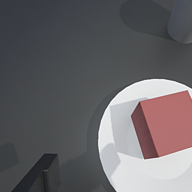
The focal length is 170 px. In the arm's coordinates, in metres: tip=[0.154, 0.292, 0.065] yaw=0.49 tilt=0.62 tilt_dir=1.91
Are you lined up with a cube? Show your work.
Cube: at (168, 125)
Going straight down, the gripper lands at: (122, 167)
Error right in the picture: about 0.036 m
Error up in the picture: about 0.033 m
Picture right, in the arm's axes = (cos(yaw), sin(yaw)) = (cos(0.49), sin(0.49)) = (0.882, 0.471)
Picture up, in the arm's axes = (-sin(yaw), cos(yaw)) = (-0.471, 0.882)
Move = error right * picture right + error up * picture up = 0.036 * (0.882, 0.471) + 0.033 * (-0.471, 0.882) = (0.016, 0.046) m
New position = tip + move = (0.154, 0.292) + (0.016, 0.046) = (0.170, 0.338) m
Length of the move = sqrt(0.016^2 + 0.046^2) = 0.049 m
Lined up (within 0.02 m)? 0.049 >= 0.02, so no
